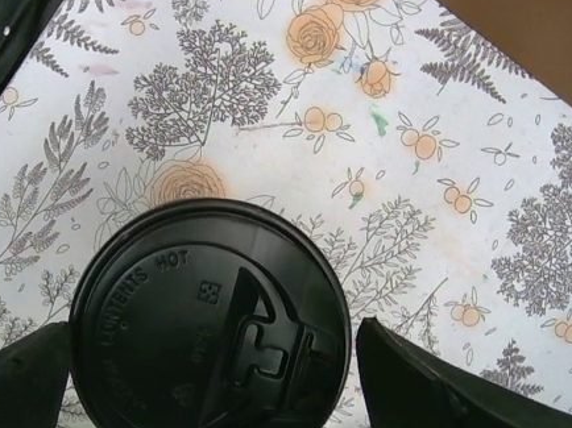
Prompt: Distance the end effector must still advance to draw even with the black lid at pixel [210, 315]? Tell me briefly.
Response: Close to 6mm.

